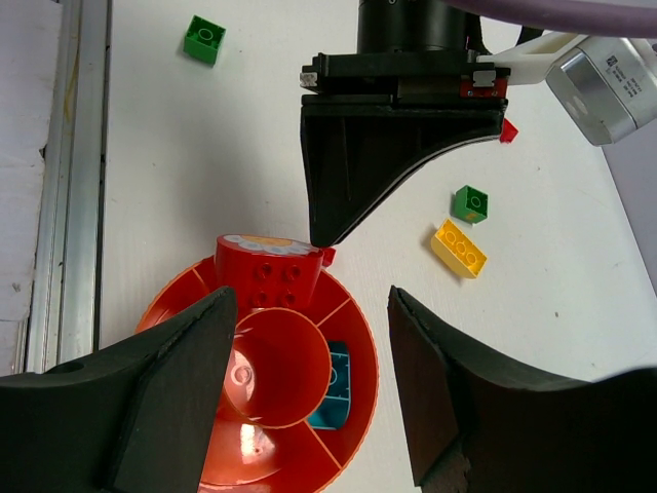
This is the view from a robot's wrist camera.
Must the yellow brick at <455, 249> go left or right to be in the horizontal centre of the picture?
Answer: left
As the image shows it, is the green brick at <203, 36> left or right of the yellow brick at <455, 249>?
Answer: left
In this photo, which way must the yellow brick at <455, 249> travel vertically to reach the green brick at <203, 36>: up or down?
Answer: up
